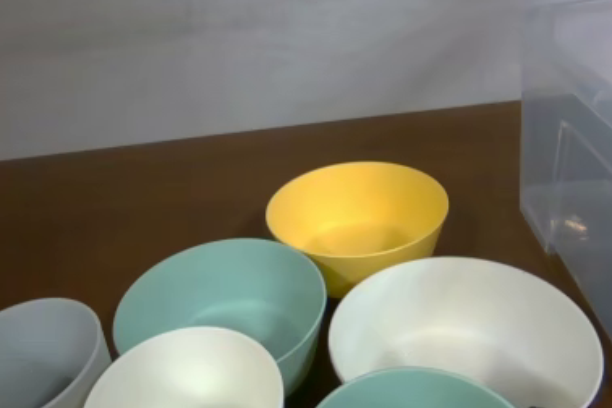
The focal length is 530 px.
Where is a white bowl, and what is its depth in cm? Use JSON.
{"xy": [454, 314], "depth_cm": 29.5}
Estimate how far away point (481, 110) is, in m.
0.551
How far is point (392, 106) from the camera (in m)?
0.577
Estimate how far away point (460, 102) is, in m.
0.569
